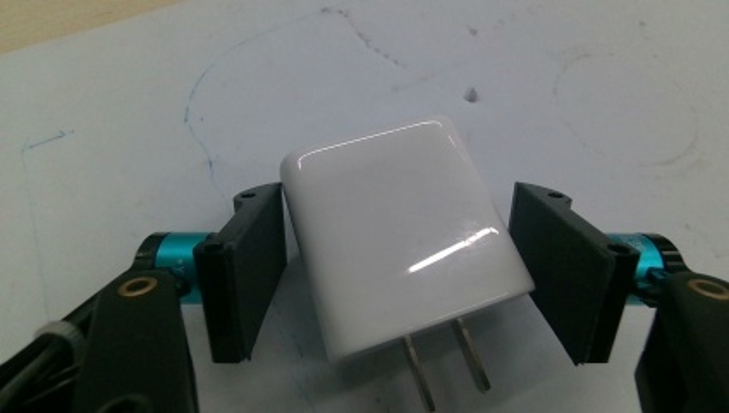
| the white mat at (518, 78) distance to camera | 136 mm |
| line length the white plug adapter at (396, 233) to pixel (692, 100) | 130 mm |
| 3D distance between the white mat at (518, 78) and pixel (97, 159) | 146 mm |
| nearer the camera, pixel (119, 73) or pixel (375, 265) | pixel (375, 265) |
